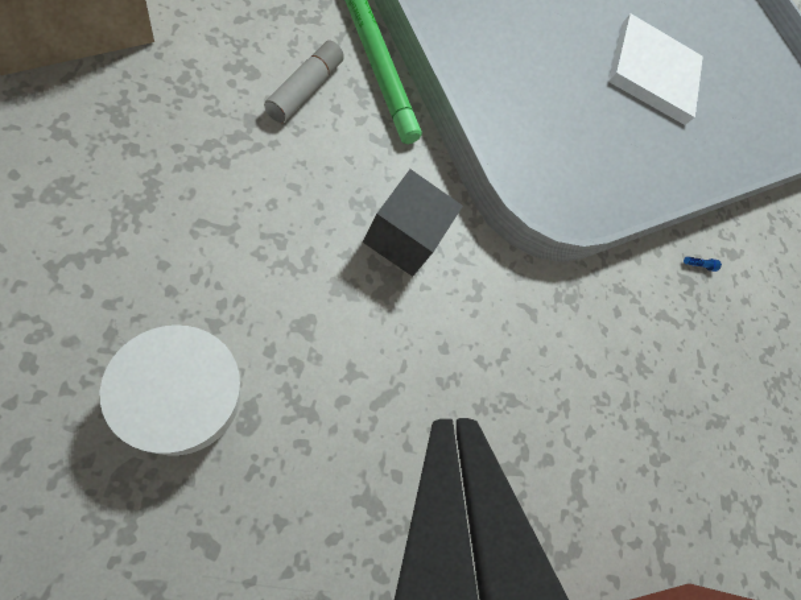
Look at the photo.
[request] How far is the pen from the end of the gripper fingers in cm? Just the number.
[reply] 16.9
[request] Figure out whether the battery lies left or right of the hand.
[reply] left
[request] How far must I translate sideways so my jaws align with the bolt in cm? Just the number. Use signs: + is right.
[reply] 13.5
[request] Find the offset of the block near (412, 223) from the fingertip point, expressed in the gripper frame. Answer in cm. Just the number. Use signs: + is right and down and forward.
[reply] -1.0, -3.2, 7.6
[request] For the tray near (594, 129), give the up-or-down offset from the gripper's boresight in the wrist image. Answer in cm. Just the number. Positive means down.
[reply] -6.0
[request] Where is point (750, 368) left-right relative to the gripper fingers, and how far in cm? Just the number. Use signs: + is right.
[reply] 15.1
